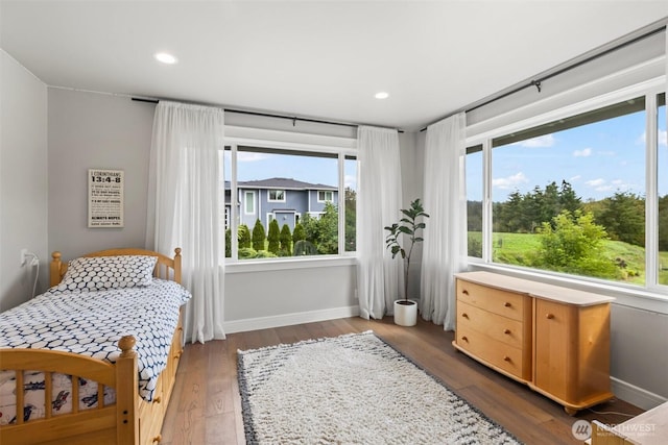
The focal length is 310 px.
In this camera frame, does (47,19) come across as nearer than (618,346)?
Yes

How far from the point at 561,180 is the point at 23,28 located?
411 centimetres

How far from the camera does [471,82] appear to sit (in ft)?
8.88

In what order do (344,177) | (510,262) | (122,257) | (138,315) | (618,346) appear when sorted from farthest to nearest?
1. (344,177)
2. (510,262)
3. (122,257)
4. (618,346)
5. (138,315)

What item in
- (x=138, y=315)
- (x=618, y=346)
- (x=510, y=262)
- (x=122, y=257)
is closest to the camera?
(x=138, y=315)

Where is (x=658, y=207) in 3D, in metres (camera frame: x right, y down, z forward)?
(2.17, -0.10, 2.05)

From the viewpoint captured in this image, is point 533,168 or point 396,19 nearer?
point 396,19

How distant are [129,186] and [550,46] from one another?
3.70 m

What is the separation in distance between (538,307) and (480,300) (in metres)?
0.50

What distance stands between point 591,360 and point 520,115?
2.08 meters

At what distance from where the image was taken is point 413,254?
169 inches

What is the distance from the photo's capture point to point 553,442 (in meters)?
1.74

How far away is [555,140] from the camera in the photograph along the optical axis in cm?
275

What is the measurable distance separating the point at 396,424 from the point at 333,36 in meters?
2.49

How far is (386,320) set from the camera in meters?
3.82

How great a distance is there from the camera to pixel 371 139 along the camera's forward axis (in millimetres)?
3896

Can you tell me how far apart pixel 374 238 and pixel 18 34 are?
11.5 ft

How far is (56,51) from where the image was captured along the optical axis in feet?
7.19

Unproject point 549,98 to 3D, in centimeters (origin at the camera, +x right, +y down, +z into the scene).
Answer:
(179, -103, 255)

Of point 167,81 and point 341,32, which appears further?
point 167,81

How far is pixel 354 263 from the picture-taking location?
156 inches

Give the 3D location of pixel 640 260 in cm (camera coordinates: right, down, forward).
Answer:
(217, 27, 217)

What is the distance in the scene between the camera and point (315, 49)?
216 centimetres
